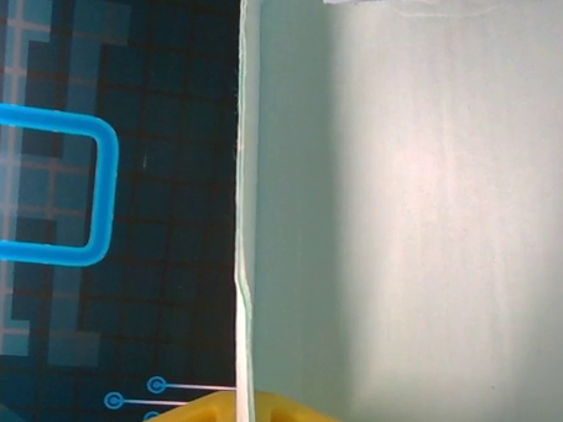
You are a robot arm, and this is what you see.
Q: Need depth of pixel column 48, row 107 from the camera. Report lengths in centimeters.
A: Looks like 40 cm.
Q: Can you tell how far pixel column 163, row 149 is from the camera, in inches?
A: Around 17 in.
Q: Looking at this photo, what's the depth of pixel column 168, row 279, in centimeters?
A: Estimated at 44 cm.
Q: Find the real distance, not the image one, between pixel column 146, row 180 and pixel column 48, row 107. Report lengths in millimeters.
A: It's about 101 mm.
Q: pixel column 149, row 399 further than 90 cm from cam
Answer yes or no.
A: no
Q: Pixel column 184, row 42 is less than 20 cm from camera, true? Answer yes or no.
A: no
